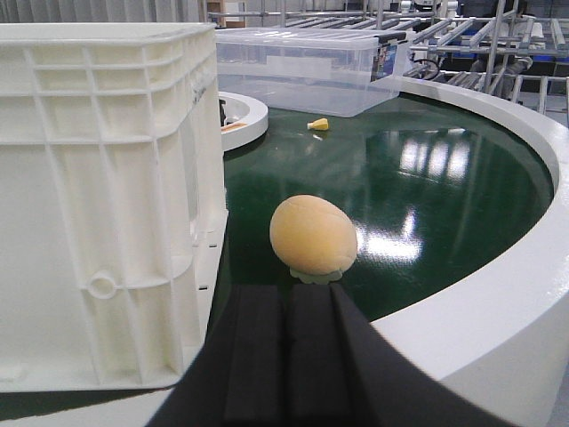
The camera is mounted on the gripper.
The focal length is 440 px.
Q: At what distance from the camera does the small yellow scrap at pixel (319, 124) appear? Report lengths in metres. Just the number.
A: 0.94
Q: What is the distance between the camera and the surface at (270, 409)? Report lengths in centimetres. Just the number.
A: 7
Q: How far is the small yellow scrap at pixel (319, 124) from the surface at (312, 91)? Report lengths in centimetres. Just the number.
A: 20
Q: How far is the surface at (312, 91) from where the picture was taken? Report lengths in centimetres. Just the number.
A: 111
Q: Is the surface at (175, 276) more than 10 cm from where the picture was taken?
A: Yes.
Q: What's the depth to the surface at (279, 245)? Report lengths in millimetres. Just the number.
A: 401
